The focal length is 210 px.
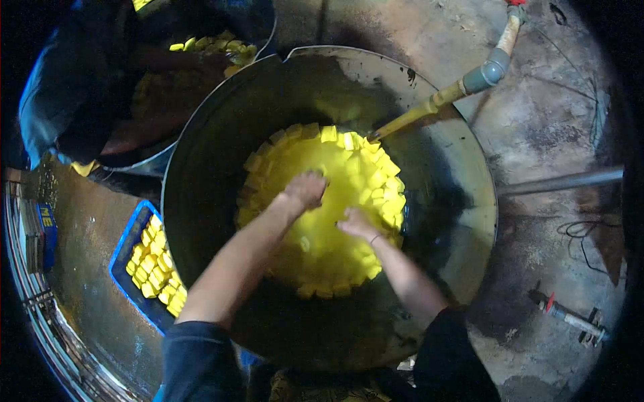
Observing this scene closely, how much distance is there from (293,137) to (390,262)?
449 mm

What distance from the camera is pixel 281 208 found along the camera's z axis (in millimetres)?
326

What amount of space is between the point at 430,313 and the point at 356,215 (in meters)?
0.298

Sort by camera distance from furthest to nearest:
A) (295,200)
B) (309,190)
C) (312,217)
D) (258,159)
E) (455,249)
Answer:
(312,217) → (258,159) → (455,249) → (309,190) → (295,200)

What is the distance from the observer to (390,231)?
2.177 ft

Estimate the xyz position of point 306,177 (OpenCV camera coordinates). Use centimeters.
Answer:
(-3.1, -5.2, 42.8)

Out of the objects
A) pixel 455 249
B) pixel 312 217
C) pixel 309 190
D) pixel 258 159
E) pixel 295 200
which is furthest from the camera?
pixel 312 217

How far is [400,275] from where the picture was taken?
357 millimetres

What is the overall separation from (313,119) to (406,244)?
1.674 feet

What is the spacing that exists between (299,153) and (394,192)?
334 millimetres

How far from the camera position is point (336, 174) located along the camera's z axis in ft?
2.240

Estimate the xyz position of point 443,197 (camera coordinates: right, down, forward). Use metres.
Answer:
(0.340, -0.017, 0.502)

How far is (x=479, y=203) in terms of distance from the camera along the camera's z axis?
38.4cm

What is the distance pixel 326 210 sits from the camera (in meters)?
0.671

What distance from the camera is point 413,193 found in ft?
2.108

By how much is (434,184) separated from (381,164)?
0.192 meters

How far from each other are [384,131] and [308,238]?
0.386 metres

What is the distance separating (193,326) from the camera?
159 mm

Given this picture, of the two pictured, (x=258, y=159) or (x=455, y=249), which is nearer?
(x=455, y=249)

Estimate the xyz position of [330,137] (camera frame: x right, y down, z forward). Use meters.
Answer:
(0.028, -0.207, 0.628)

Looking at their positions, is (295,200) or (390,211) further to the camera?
(390,211)

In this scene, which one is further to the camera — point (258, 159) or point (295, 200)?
point (258, 159)

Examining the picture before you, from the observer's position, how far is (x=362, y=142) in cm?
65.4
